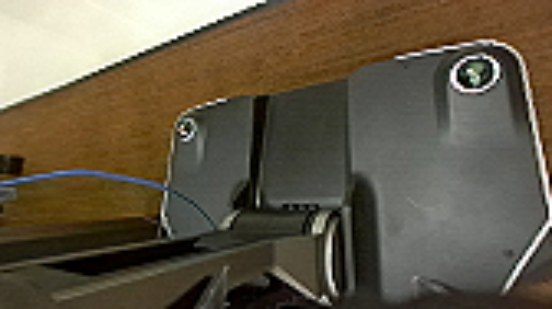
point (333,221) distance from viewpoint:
15.3 inches
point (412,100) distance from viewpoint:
17.4 inches
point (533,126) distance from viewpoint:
14.3 inches
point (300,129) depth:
22.5 inches
